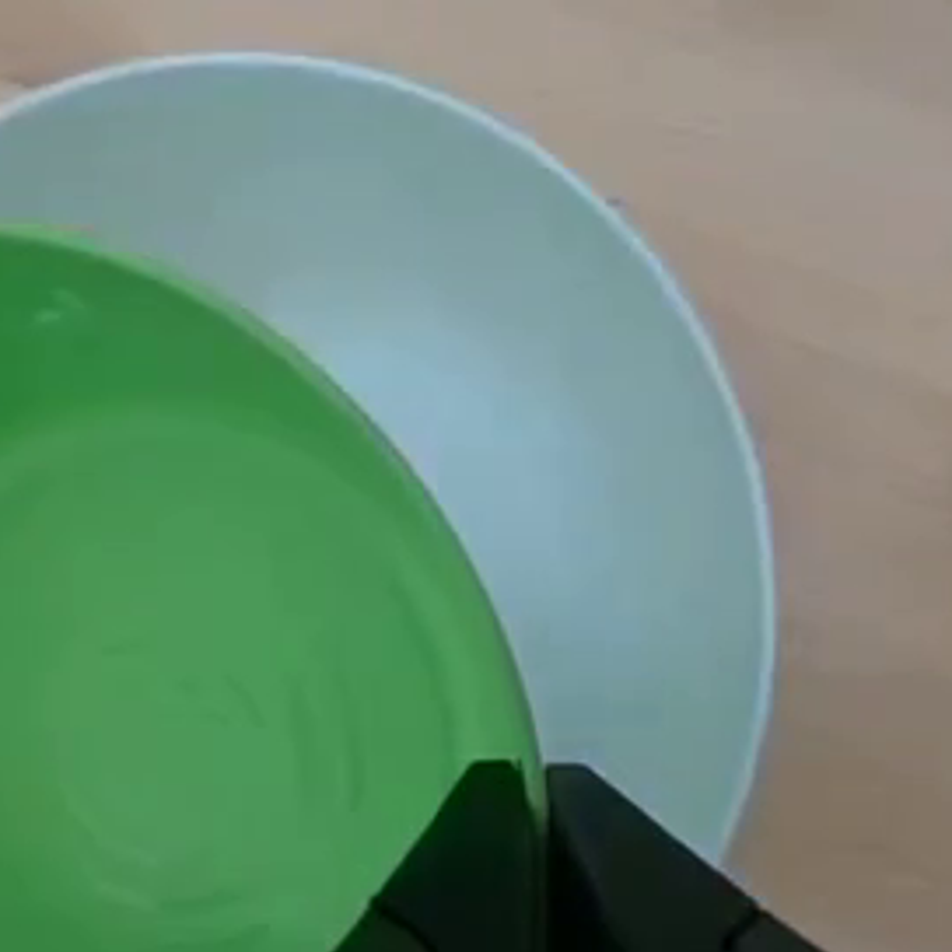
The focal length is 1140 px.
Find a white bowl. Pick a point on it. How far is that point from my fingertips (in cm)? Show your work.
Where the fingertips would meet: pixel (543, 823), depth: about 10.9 cm
White bowl: pixel (302, 176), depth: about 17.6 cm
Ahead = object depth - fingertip depth = 17.6 - 10.9 = 6.7 cm
Right of the fingertips: about -3.1 cm
Down from the fingertips: about -8.9 cm
Distance = sqrt(ahead^2 + right^2 + down^2) = sqrt(6.7^2 + (-3.1)^2 + (-8.9)^2) = 11.6 cm
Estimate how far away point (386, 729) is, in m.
0.136
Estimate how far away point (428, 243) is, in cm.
17.4
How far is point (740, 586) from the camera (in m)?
0.149
